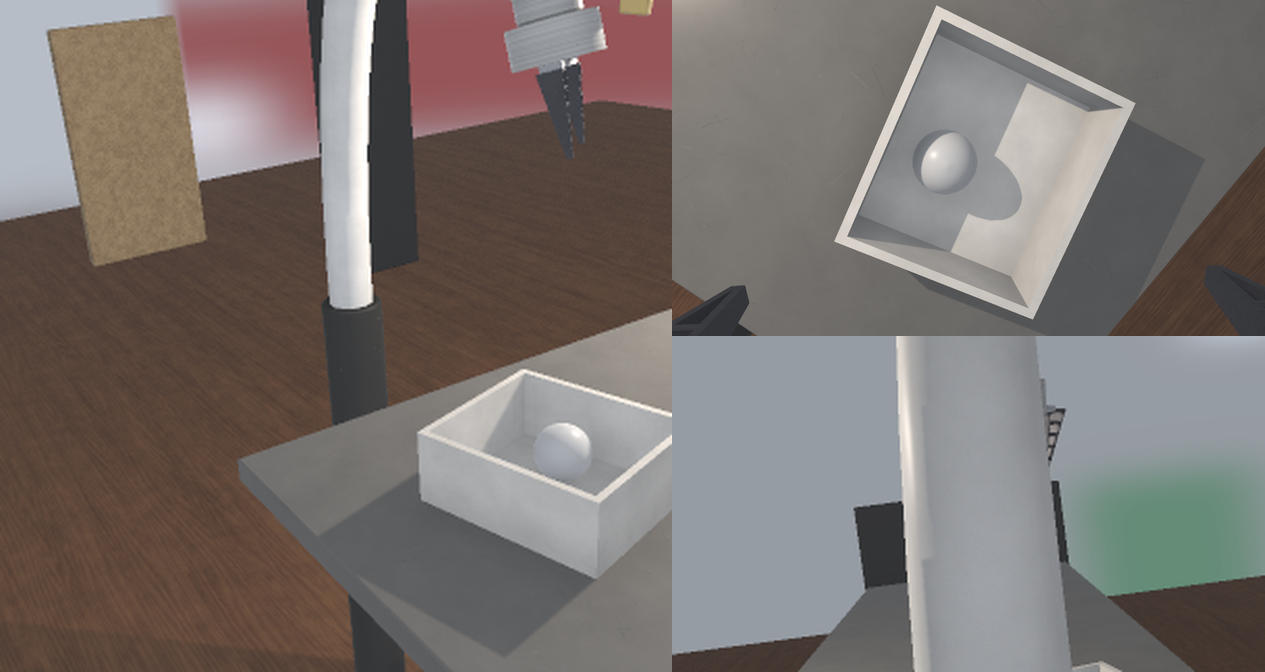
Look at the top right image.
### Which is nearest the camera out of the bin located at column 1016, row 181 and the ball located at column 945, row 161?
The ball.

### I'd like the distance from the camera to point column 679, row 248.
About 16.6 inches.

### Let me check the distance from point column 880, row 56 to the ball located at column 945, row 161.
About 4.7 inches.

### How far from the bin located at column 1016, row 181 is point column 679, row 248?
About 12.4 inches.

### what depth is point column 1061, row 247 at
About 15.0 inches.

### 11 inches: is point column 931, row 105 farther than that from the camera?
Yes.

